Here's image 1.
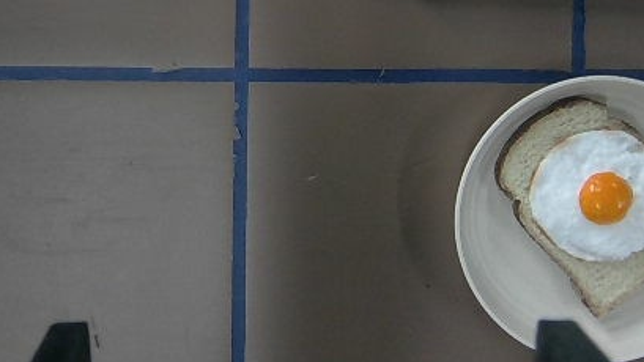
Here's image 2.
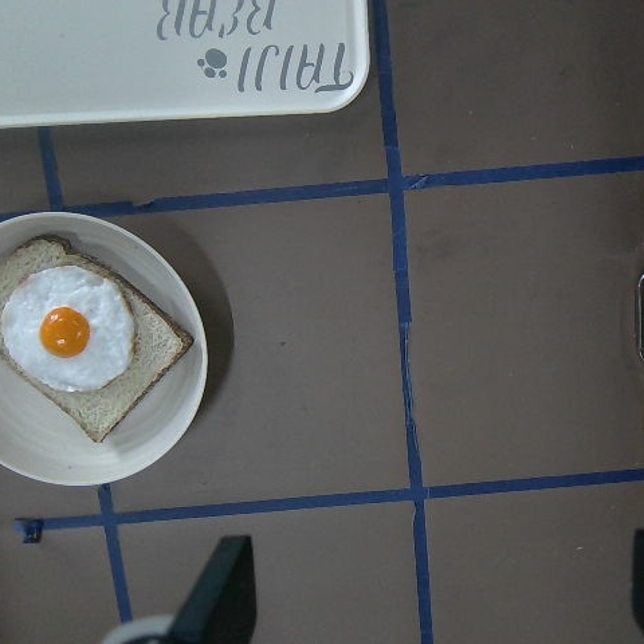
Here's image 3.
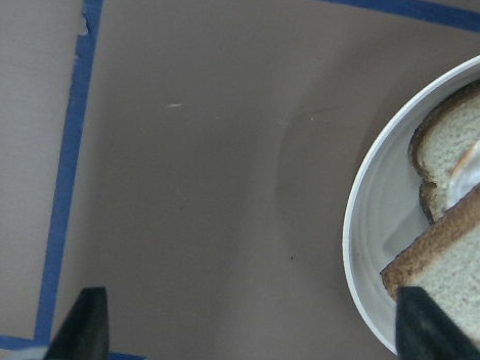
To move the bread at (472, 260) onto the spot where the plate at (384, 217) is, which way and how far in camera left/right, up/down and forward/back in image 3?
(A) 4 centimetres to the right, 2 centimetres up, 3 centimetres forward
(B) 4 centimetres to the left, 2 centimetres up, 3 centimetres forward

(B)

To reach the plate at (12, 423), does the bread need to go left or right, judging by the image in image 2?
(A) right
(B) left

(B)

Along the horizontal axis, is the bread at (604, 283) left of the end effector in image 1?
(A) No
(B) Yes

(A)

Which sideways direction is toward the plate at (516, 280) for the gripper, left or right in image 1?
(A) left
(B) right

(B)

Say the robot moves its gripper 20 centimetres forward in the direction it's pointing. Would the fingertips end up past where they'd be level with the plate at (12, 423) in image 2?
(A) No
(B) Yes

(A)

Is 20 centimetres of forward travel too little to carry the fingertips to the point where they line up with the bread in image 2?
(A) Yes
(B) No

(A)

